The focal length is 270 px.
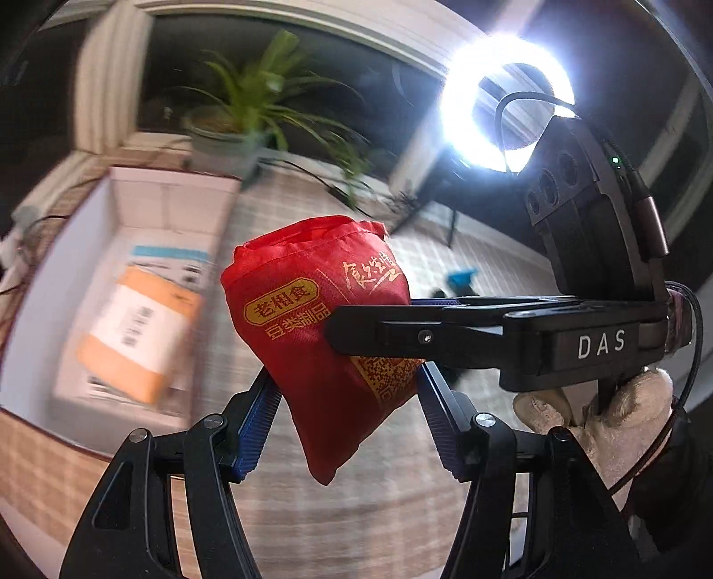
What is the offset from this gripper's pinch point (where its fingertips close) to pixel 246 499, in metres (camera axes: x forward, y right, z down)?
(0.051, -0.094, 0.150)

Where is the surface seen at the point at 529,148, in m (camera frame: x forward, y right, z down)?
(0.386, 0.343, -0.283)

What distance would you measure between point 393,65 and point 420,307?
21.73 inches

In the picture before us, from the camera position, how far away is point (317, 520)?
19.1 centimetres

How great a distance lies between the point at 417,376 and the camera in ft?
0.363

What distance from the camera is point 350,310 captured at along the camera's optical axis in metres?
0.098

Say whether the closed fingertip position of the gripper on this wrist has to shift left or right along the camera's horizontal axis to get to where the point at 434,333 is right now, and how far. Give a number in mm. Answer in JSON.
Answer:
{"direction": "right", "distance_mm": 26}

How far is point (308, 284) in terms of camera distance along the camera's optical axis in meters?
0.109

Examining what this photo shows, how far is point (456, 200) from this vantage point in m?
0.682

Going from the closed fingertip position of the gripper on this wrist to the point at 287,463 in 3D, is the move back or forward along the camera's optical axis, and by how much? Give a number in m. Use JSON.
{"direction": "forward", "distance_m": 0.089}

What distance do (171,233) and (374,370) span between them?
351 millimetres

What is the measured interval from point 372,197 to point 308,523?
24.08 inches

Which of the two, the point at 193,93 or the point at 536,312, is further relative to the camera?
the point at 193,93

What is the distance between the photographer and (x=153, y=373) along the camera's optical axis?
162 millimetres

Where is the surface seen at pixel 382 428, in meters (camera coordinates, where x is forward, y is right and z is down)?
(0.281, 0.036, 0.151)

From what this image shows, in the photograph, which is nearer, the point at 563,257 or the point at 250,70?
the point at 563,257

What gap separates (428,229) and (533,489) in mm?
616

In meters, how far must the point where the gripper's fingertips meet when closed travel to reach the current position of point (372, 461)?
0.188

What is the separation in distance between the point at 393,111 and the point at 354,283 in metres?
0.538

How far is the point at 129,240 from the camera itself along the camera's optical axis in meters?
0.280

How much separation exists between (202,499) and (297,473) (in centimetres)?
21.3

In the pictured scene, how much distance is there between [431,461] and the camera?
0.892 ft

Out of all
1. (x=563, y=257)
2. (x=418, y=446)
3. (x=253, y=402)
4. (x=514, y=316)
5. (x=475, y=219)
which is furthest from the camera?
(x=475, y=219)

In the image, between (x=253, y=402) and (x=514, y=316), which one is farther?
(x=253, y=402)

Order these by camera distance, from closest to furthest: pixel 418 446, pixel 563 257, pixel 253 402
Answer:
1. pixel 253 402
2. pixel 563 257
3. pixel 418 446

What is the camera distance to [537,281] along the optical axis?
0.759 meters

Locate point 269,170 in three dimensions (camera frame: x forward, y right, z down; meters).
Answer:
(0.511, -0.170, -0.260)
